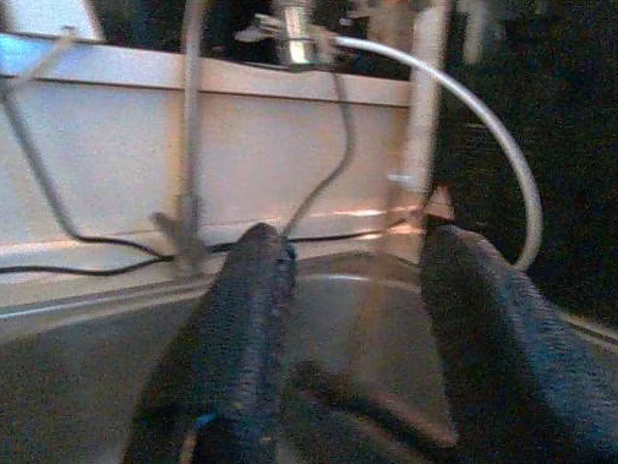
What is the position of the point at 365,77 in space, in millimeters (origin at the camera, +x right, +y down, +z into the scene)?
(78, -213, 674)

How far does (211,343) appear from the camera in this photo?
6.6cm

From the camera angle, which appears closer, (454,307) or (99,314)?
(454,307)

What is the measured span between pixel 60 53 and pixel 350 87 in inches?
14.13

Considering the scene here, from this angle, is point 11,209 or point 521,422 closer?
point 521,422

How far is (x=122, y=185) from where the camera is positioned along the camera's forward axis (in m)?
0.536

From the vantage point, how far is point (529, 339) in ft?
0.213

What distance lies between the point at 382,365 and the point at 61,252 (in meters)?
0.372

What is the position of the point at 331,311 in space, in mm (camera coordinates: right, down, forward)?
(26, 95, 595)

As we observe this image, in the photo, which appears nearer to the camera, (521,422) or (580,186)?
(521,422)

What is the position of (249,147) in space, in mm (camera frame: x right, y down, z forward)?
(-75, -105, 614)

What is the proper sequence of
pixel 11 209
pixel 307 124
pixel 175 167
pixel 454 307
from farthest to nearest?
pixel 307 124 > pixel 175 167 > pixel 11 209 > pixel 454 307

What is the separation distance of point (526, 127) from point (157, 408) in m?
0.541

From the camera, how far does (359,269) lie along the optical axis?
613 millimetres

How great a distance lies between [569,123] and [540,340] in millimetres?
495

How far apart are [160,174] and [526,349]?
53.6 cm

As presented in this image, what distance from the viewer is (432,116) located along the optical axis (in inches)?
24.85

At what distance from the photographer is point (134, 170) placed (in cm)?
53.9

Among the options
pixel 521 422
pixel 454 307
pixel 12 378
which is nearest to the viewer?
pixel 521 422

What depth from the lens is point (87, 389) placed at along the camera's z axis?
45.6 centimetres

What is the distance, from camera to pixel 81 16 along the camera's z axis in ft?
1.413

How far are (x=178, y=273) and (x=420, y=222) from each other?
0.325 meters

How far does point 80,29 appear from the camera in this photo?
17.00 inches
